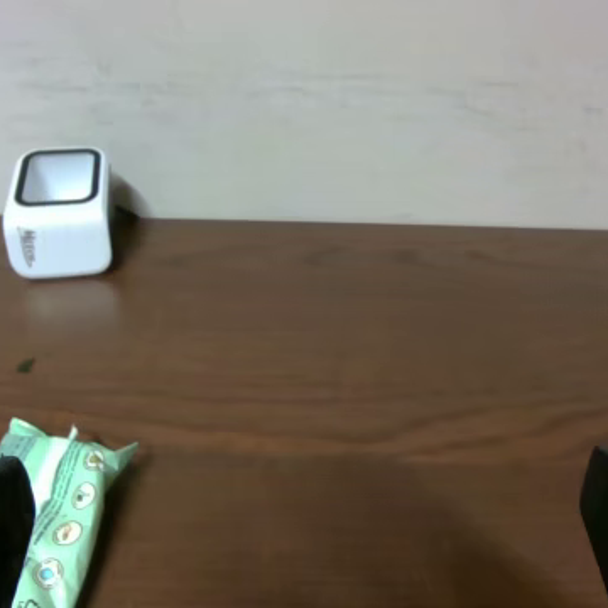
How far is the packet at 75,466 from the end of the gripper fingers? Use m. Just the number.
0.215

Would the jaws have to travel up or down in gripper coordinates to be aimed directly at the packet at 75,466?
down

